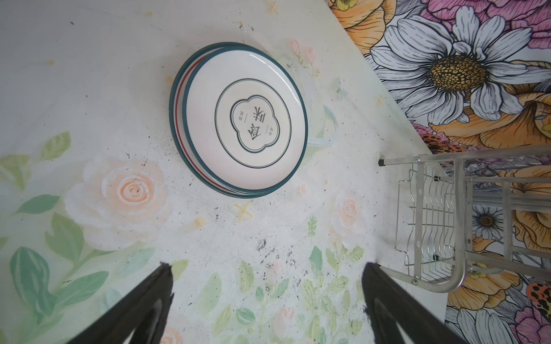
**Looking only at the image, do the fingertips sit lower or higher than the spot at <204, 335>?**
Higher

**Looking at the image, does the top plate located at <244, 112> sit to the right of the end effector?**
No

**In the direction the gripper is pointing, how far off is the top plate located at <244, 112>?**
198 mm

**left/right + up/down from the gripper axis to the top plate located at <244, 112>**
Left by 29 mm, up by 31 mm

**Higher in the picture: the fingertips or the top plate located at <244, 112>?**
The top plate located at <244, 112>

